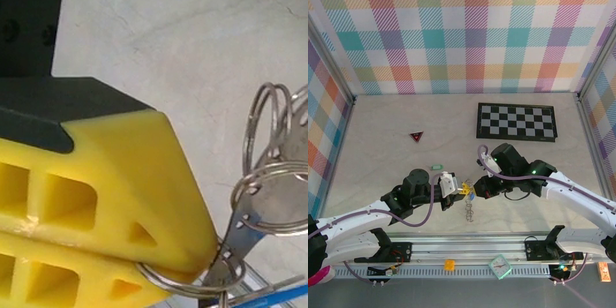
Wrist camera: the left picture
How far into the scene is the surface at <170, 211>, counting from the camera?
=> 91mm.
distance camera the surface at <179, 240>
=> 90mm.
I need to know which of the surface at <209, 294> and the surface at <163, 13> is farther from the camera.
=> The surface at <163, 13>.
Tell me the distance between the camera and the surface at <255, 63>.
=> 284mm.
Camera distance of the surface at <201, 119>?
=> 315mm.
Along the viewing direction, how far away is the surface at <188, 218>?
=> 95mm.
need distance the surface at <255, 63> to the surface at <163, 13>
=> 95mm.
